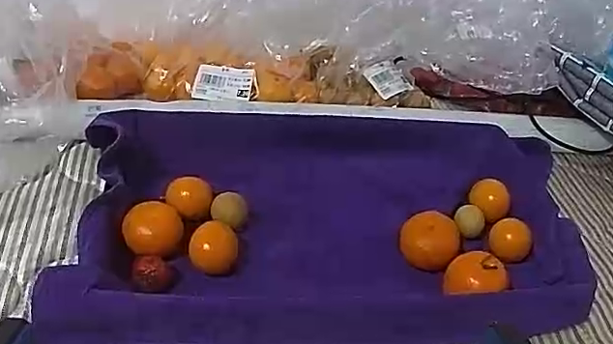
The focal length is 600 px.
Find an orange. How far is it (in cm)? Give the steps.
Location: (426, 242)
Opposite edges: (408, 261), (451, 218)
Size in pixels = √((451 − 408)² + (261 − 218)²) = 61 px
True size ≈ 4.1 cm
Depth = focal length × true size / size in pixels = 600 × 4.1 / 61 = 40.3 cm
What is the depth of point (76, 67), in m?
0.502
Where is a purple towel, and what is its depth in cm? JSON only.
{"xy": [330, 188], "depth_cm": 46.7}
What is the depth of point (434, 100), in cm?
60.8
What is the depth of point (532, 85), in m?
0.527
